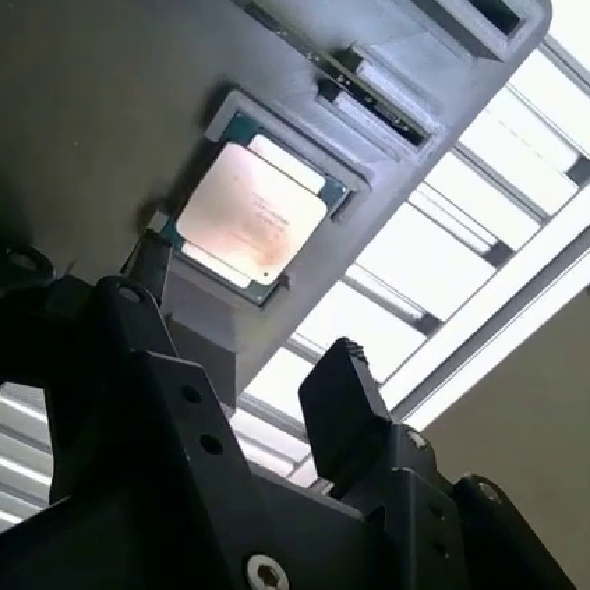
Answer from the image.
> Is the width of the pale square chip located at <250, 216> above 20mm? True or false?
True.
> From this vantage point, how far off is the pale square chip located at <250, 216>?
189mm.
